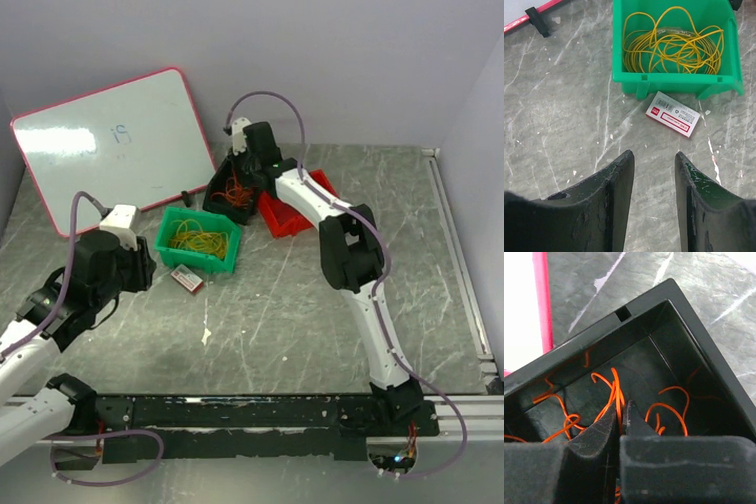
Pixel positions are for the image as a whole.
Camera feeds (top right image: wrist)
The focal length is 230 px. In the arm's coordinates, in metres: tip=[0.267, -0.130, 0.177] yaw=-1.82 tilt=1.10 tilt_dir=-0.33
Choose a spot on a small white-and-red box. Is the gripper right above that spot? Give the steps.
Small white-and-red box: at (672, 114)
Spot straight below the gripper: (638, 164)
Offset right in the picture: about 0.043 m
Offset up in the picture: about 0.069 m
Picture right, in the arm's axes = (cos(yaw), sin(yaw)) = (cos(-1.82), sin(-1.82)) = (-0.247, -0.969)
Picture up, in the arm's axes = (-sin(yaw), cos(yaw)) = (0.969, -0.247)
Move = offset right * picture right + offset up * picture up = 0.043 * (-0.247, -0.969) + 0.069 * (0.969, -0.247) = (0.056, -0.059) m
Target = tip + move = (0.267, -0.130) + (0.056, -0.059) = (0.323, -0.189) m
Length of the move = sqrt(0.056^2 + (-0.059)^2) = 0.081 m
Lined up (within 0.02 m)? 0.081 >= 0.02, so no
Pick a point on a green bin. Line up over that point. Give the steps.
Green bin: at (677, 83)
Spot straight below the gripper: (638, 164)
Offset right in the picture: about 0.041 m
Offset up in the picture: about 0.097 m
Picture right, in the arm's axes = (cos(yaw), sin(yaw)) = (cos(-1.82), sin(-1.82)) = (-0.247, -0.969)
Picture up, in the arm's axes = (-sin(yaw), cos(yaw)) = (0.969, -0.247)
Move = offset right * picture right + offset up * picture up = 0.041 * (-0.247, -0.969) + 0.097 * (0.969, -0.247) = (0.084, -0.064) m
Target = tip + move = (0.267, -0.130) + (0.084, -0.064) = (0.351, -0.194) m
Length of the move = sqrt(0.084^2 + (-0.064)^2) = 0.106 m
Lined up before the move (within 0.02 m)? 0.106 >= 0.02, so no
